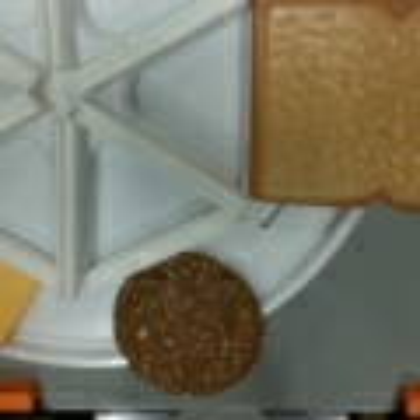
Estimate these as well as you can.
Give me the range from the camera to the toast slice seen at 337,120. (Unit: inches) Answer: Approximately 8.1 inches.
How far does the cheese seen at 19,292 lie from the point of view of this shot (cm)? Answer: Approximately 25.1 centimeters.
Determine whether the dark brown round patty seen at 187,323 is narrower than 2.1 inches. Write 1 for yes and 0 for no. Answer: 0
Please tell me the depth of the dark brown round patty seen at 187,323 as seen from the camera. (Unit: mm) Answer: Approximately 255 millimeters.
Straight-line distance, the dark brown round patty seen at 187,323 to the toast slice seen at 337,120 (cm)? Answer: Approximately 11.8 centimeters.
